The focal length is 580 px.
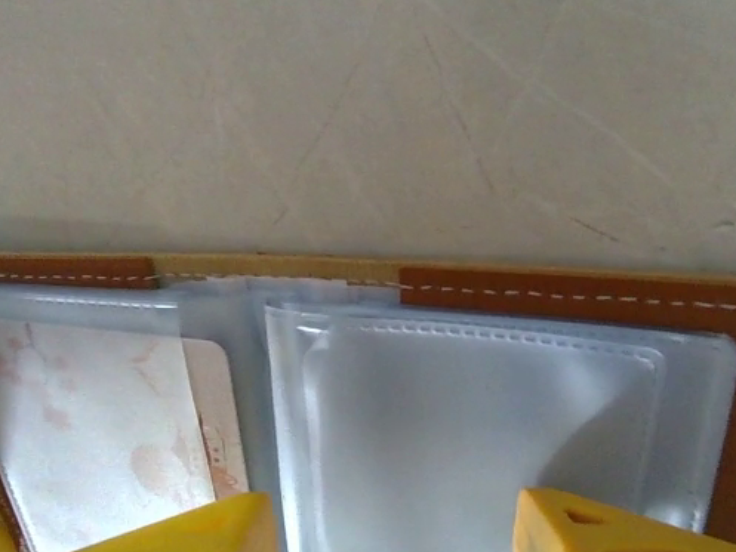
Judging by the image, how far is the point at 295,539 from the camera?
0.10m

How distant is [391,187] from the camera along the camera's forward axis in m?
0.09

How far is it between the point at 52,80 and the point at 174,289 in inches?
1.52

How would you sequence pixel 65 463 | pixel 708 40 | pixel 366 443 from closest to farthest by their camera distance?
pixel 708 40
pixel 366 443
pixel 65 463

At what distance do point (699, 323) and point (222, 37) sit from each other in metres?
0.08

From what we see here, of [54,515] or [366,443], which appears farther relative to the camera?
[54,515]

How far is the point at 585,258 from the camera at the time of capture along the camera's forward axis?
0.261 feet

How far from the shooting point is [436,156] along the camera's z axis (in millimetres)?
81

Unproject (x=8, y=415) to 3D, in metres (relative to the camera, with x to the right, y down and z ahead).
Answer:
(-0.069, 0.027, 0.112)

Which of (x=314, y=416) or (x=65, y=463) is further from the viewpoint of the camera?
(x=65, y=463)

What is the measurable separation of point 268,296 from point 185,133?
0.093 ft

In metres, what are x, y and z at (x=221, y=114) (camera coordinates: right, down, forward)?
(-0.022, -0.024, 0.089)

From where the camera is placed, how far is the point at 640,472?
7.8 cm

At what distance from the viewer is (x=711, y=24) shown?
6.6cm

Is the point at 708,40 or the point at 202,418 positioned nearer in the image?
the point at 708,40

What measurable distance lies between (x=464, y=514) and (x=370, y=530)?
1.7 cm

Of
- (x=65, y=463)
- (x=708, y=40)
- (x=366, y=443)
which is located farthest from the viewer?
(x=65, y=463)

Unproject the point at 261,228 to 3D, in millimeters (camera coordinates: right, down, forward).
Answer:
(-17, -7, 94)

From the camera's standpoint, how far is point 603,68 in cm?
7.1

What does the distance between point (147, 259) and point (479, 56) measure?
0.06m

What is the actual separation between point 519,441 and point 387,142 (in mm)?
47

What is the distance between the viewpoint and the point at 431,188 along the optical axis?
83 millimetres

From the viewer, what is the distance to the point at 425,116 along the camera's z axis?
0.08 metres
